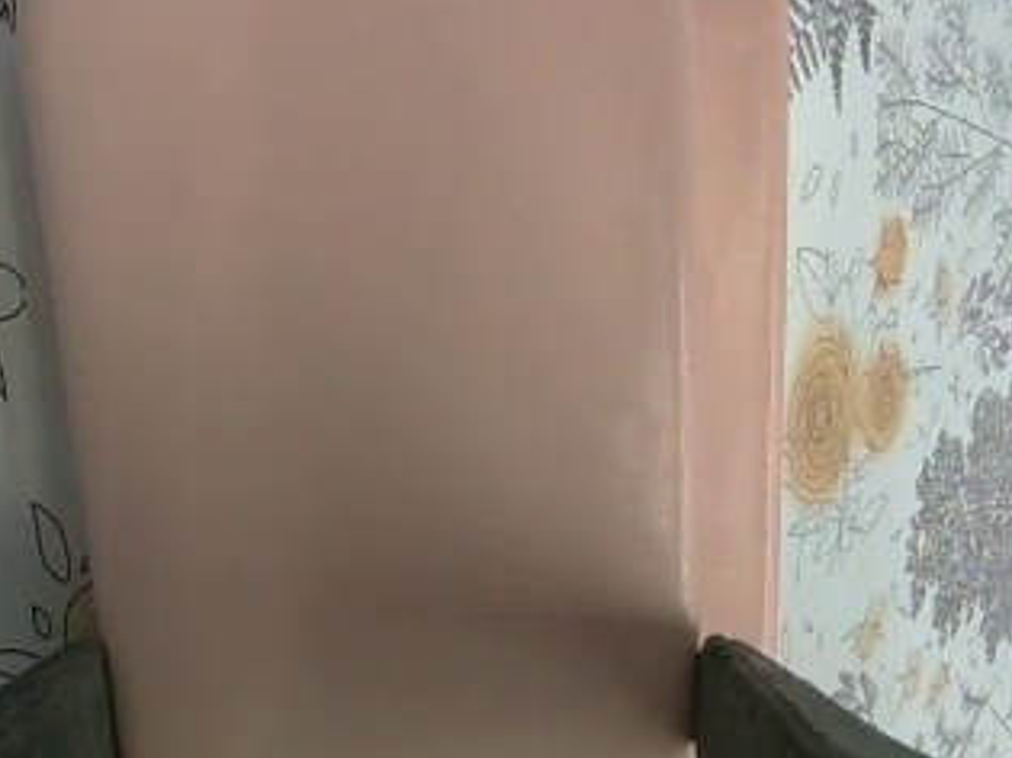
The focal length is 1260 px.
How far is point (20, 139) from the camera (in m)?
0.137
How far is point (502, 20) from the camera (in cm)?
12.5
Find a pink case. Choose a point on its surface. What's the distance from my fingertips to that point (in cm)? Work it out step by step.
Where the fingertips would meet: pixel (399, 682), depth ≈ 14.9 cm
Pink case: pixel (371, 313), depth ≈ 13.0 cm
Ahead = object depth − fingertip depth = 13.0 − 14.9 = -1.9 cm
Right of the fingertips ≈ -0.3 cm
Down from the fingertips ≈ -4.0 cm
Straight-line distance = √(ahead² + right² + down²) = √((-1.9)² + (-0.3)² + (-4.0)²) = 4.4 cm
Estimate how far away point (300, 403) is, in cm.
13.1
